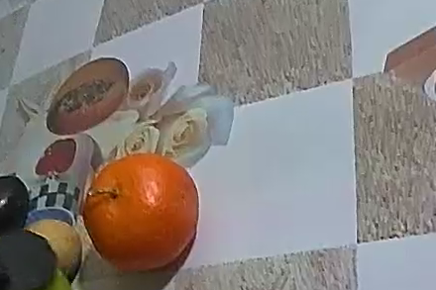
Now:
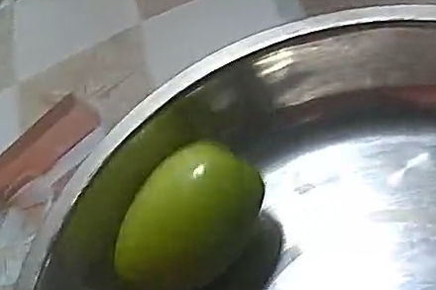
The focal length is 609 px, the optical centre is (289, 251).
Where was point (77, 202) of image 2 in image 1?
out of view
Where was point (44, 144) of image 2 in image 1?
out of view
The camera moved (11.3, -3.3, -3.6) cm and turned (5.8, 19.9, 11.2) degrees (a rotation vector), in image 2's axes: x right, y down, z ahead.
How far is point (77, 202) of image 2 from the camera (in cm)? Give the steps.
Match in image 1: out of view, so can't triangulate
Depth ≈ 18.6 cm
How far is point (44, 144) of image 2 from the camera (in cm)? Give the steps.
Match in image 1: out of view, so can't triangulate
Depth ≈ 23.9 cm
